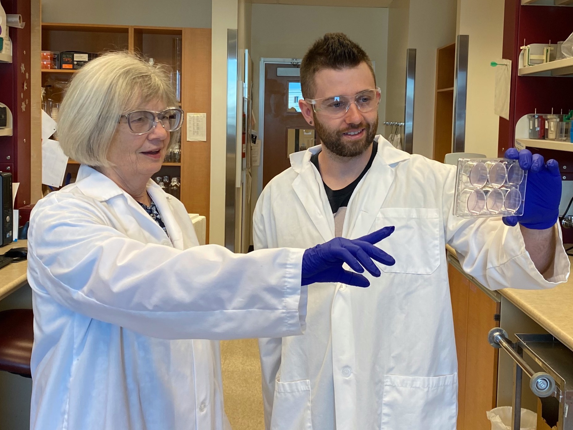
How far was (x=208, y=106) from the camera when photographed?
5.41m

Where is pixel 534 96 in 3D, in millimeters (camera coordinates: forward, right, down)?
(3051, 1130, -538)

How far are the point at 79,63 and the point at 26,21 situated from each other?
180cm

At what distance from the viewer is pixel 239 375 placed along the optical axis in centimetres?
389

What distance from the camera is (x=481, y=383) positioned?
258 centimetres

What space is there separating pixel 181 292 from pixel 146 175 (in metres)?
0.53

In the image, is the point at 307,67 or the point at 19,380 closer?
the point at 307,67

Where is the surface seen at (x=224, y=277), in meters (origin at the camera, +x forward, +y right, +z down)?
(1.07, -0.10, 0.10)

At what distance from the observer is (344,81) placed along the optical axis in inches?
67.0

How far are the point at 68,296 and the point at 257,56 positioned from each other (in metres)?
6.40

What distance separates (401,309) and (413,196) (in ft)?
0.93

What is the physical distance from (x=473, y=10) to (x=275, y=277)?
4455 mm

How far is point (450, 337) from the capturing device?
164 cm

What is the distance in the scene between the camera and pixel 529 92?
3.05 metres

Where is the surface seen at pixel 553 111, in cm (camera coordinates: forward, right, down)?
(306, 122, -47)

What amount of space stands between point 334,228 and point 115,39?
175 inches

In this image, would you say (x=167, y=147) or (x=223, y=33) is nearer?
(x=167, y=147)

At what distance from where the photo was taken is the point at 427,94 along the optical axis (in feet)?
19.4

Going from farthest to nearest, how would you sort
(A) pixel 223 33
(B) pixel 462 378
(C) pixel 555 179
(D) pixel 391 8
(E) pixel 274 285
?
(D) pixel 391 8 > (A) pixel 223 33 > (B) pixel 462 378 > (C) pixel 555 179 > (E) pixel 274 285

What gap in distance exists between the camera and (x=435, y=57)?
5800 millimetres

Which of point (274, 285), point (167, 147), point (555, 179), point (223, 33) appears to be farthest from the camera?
point (223, 33)

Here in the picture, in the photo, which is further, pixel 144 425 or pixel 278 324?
pixel 144 425

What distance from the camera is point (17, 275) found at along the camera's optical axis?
8.42ft
